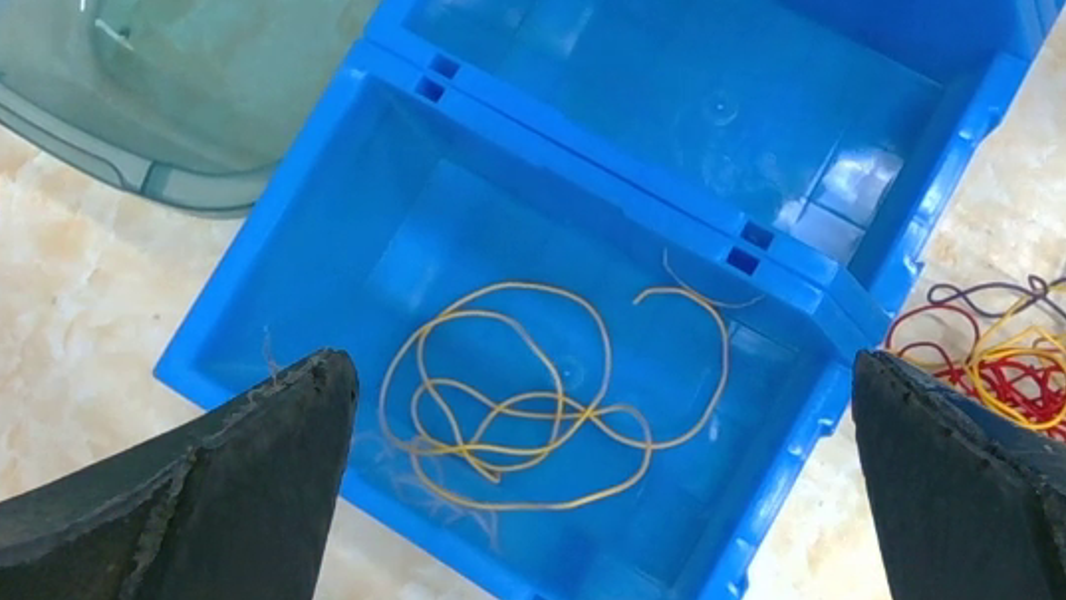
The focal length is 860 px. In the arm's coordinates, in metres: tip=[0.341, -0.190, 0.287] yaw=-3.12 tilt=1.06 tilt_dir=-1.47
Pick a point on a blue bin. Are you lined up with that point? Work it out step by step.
Blue bin: at (425, 203)
Where the gripper would land, going straight down: (676, 407)
Offset right in the image ≈ -0.125 m
Offset up in the image ≈ 0.101 m
Image right, in the arm's axes = (cos(yaw), sin(yaw)) = (cos(-3.12), sin(-3.12)) = (-1.000, -0.022)
Image up, in the arm's axes = (-sin(yaw), cos(yaw)) = (0.022, -1.000)
Move = offset right × image right + offset up × image up = -0.125 × (-1.000, -0.022) + 0.101 × (0.022, -1.000) = (0.127, -0.098) m
New position = tip + move = (0.341, -0.190) + (0.127, -0.098) = (0.468, -0.288) m
Length of the move = √(0.127² + (-0.098)²) = 0.160 m
Lined up (within 0.02 m)? 0.160 ≥ 0.02, so no
